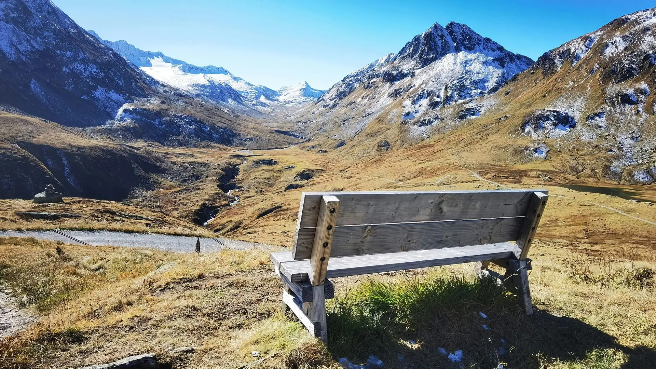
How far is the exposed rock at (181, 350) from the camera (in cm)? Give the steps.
Endpoints: (170, 350), (196, 349)
Physical size ~ 28.7 cm
Size in pixels = sqrt((196 - 170)**2 + (350 - 349)**2) = 26 px
Focal length ~ 320 px
Depth = focal length * physical size / size in pixels = 320 * 28.7 / 26 = 353.2 cm
